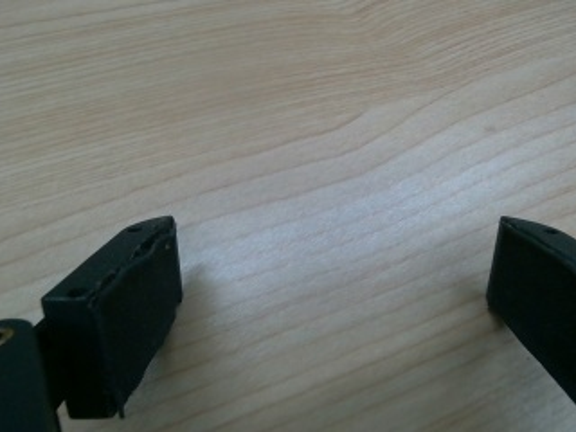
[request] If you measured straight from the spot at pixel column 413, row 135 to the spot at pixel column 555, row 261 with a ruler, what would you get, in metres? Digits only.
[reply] 0.065
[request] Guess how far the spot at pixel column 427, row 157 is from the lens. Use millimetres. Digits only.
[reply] 121
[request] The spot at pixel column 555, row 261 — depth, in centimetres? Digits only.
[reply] 7.0
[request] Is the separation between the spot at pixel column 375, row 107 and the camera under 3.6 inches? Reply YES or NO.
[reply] NO.
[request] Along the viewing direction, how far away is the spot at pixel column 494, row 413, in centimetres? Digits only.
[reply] 8.9
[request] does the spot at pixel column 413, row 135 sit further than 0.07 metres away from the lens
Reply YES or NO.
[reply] YES.
